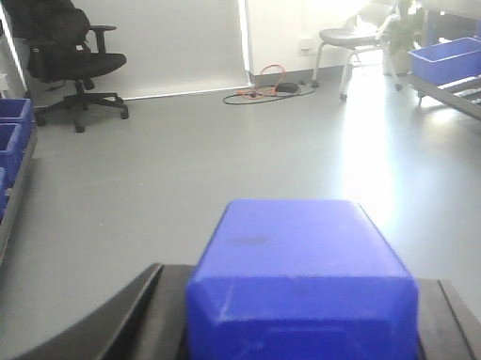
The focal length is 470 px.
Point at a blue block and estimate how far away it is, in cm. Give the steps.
Pixel: (304, 298)
Edges: (188, 325), (416, 325)
Size in the image = 416 - 188 = 228 px
True size ~ 4.1 cm
Distance from the camera = focal length * true size / size in the image = 470 * 4.1 / 228 = 8.5 cm
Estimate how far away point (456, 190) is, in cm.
218.5
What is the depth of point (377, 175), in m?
2.378
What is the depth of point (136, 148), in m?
2.929
